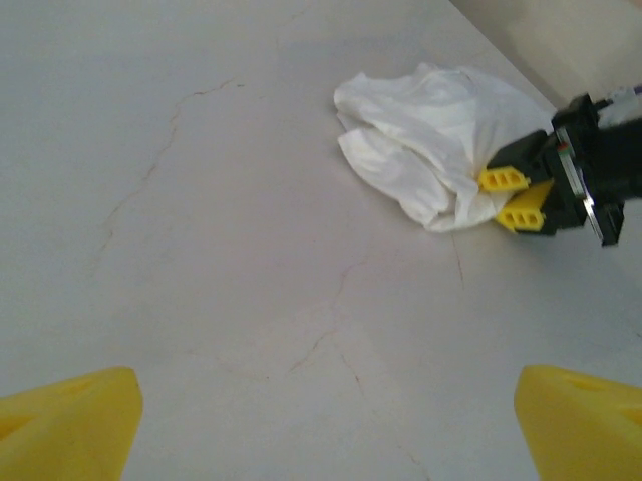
viewer distance to the point at (123, 359): 224 mm.
further back: the point at (25, 423) or the point at (209, 310): The point at (209, 310).
more distant: the point at (188, 166) or the point at (504, 432): The point at (188, 166).
farther target (the point at (549, 78), the point at (270, 437)): The point at (549, 78).
spatial distance the point at (209, 310) to the point at (123, 359): 55 mm.
the point at (504, 432) → the point at (270, 437) length: 158 mm.
